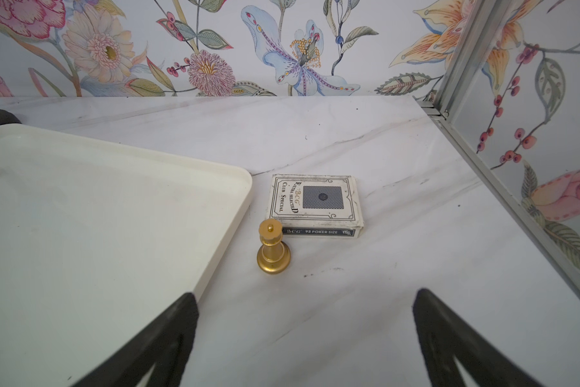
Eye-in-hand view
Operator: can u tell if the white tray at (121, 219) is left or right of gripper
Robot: Left
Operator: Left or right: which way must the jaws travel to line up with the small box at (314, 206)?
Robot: Right
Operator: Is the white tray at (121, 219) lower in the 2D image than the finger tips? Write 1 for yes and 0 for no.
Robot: 0
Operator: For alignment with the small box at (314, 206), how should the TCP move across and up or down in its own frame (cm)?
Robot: Right by 1.1 centimetres / down by 2.4 centimetres
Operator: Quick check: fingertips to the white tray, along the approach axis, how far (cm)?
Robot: About 11.0 centimetres
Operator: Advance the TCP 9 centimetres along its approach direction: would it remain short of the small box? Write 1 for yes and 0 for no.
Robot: 1
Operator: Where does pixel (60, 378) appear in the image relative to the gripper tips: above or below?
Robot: Below
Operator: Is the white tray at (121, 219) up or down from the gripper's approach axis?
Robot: Down
